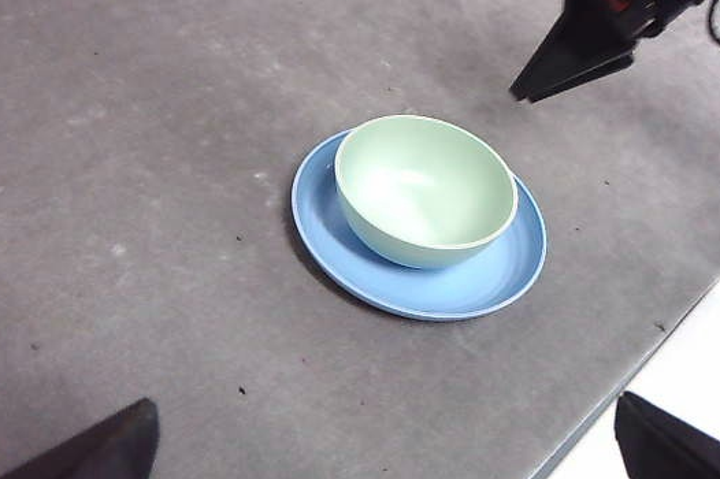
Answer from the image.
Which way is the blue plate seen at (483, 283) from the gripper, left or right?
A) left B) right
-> B
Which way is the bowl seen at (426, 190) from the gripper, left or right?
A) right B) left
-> A
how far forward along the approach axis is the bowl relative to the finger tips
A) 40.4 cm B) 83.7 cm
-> A
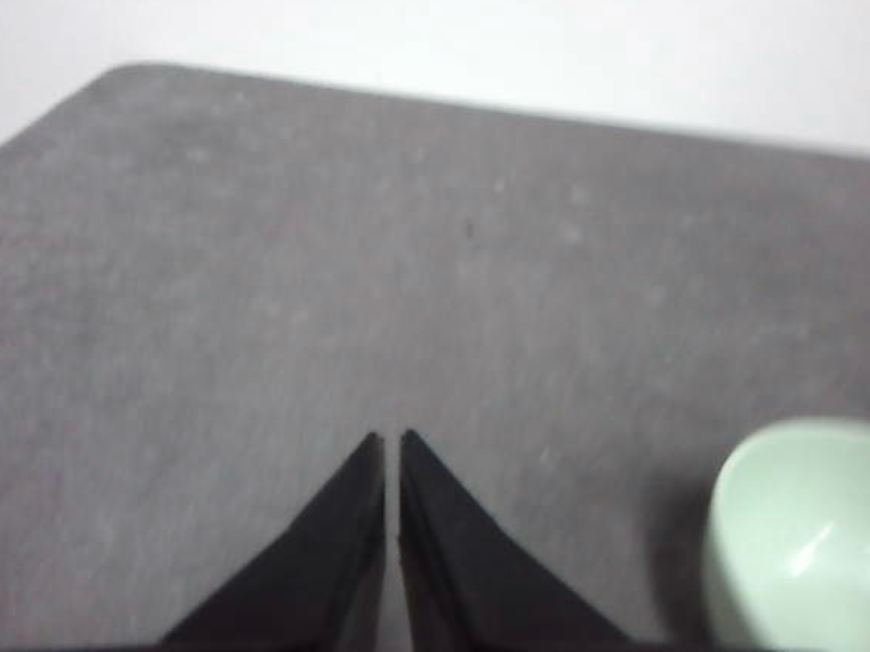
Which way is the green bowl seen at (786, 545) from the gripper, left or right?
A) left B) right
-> B
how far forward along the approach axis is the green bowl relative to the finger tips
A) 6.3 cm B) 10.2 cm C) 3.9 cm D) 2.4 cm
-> B
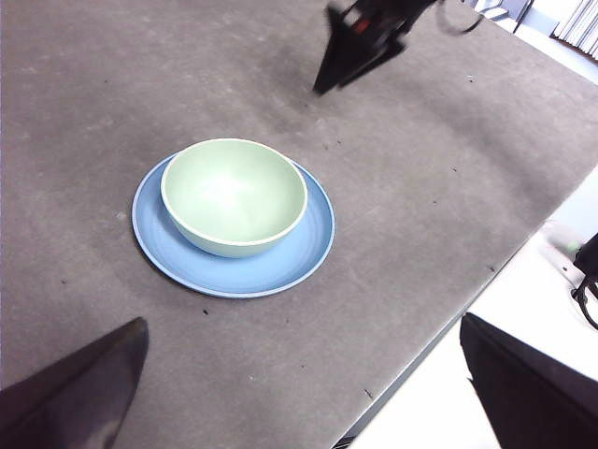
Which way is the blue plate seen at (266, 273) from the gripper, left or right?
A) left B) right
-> A
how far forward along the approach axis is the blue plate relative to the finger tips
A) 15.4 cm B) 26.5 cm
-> B
